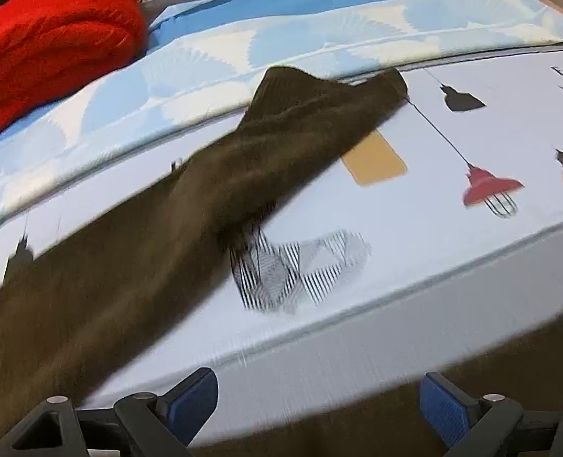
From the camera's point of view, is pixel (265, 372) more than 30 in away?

No.

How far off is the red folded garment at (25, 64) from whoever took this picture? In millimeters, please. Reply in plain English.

Seen from the camera, the red folded garment at (25, 64) lies at a depth of 583 mm.

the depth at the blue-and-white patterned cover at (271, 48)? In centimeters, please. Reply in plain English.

Seen from the camera, the blue-and-white patterned cover at (271, 48) lies at a depth of 62.4 cm.

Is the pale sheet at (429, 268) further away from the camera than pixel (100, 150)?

No.

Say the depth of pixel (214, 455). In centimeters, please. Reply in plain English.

Looking through the camera, pixel (214, 455) is about 25.6 cm away.

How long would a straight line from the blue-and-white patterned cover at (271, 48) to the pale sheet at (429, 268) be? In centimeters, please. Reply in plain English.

Measured point to point, the blue-and-white patterned cover at (271, 48) and the pale sheet at (429, 268) are 47.6 cm apart.

